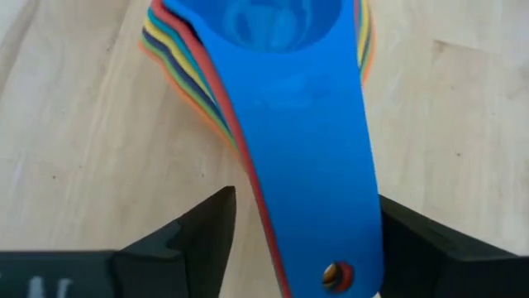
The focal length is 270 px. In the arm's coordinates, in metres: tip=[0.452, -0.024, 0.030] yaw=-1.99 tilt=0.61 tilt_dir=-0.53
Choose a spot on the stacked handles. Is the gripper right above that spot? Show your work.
Stacked handles: at (315, 165)
Spot straight below the gripper: (291, 196)
Gap right in the picture ≈ 0.000 m
Gap up in the picture ≈ 0.005 m
Picture right, in the arm's axes = (cos(yaw), sin(yaw)) = (cos(-1.99), sin(-1.99)) = (-0.407, -0.913)
Picture up, in the arm's axes = (-sin(yaw), cos(yaw)) = (0.913, -0.407)
Move = gap right × picture right + gap up × picture up = 0.000 × (-0.407, -0.913) + 0.005 × (0.913, -0.407) = (0.005, -0.002) m
Target = tip + move = (0.452, -0.024) + (0.005, -0.002) = (0.457, -0.026) m
Distance to move = √(0.005² + (-0.002)²) = 0.005 m
Lined up (within 0.02 m)? 0.005 < 0.02, so yes
